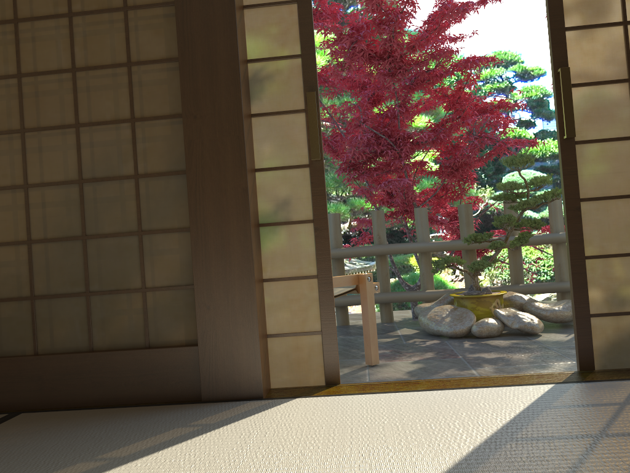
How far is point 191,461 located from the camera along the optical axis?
1.59m

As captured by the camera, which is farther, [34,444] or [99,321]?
[99,321]

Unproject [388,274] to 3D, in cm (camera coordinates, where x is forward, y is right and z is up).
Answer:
(499, 67, -35)

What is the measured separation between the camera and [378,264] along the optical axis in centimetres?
499

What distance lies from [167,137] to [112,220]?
440 millimetres

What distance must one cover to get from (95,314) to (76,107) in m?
0.92

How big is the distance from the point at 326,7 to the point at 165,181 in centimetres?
397

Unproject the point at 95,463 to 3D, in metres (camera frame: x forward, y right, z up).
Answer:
(1.64, -0.66, -0.68)

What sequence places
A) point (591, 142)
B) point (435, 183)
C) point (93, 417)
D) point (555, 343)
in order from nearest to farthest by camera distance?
point (93, 417)
point (591, 142)
point (555, 343)
point (435, 183)

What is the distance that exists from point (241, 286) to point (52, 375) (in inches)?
36.5

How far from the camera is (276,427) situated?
1.85 m

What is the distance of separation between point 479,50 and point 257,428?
8043mm

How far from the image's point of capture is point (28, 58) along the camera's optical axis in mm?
2456

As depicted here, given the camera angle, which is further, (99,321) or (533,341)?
(533,341)

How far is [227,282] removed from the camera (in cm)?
227

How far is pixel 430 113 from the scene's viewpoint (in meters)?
8.60

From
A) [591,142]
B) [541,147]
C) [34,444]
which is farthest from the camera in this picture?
[541,147]

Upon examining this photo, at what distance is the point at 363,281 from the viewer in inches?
126

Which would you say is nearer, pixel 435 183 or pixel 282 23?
pixel 282 23

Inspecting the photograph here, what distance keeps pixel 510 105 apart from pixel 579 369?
410cm

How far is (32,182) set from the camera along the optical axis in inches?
96.2

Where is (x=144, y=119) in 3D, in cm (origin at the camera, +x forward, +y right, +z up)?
(240, -75, 52)

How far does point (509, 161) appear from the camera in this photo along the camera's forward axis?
4.10 metres
